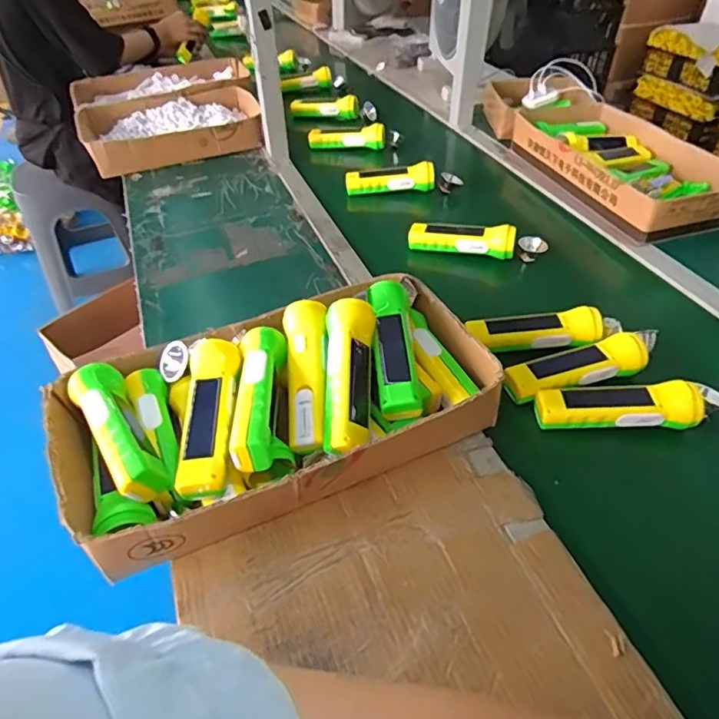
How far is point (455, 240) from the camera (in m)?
0.806
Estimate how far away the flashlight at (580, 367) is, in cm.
62.2
